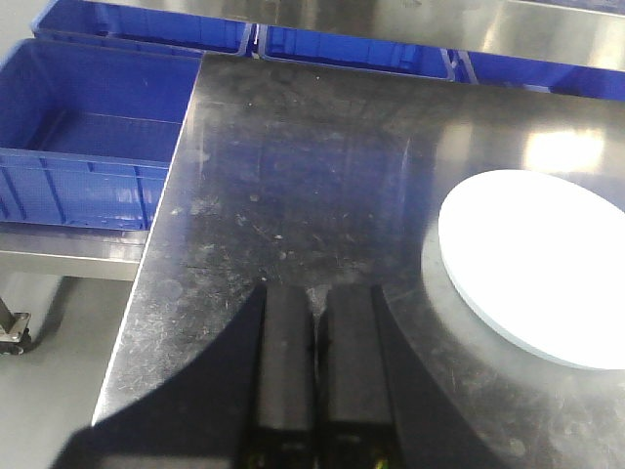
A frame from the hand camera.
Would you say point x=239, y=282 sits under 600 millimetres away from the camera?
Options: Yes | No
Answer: Yes
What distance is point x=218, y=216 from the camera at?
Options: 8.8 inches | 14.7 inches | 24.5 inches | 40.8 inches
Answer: 14.7 inches
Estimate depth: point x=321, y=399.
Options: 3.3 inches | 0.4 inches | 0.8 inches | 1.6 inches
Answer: 3.3 inches
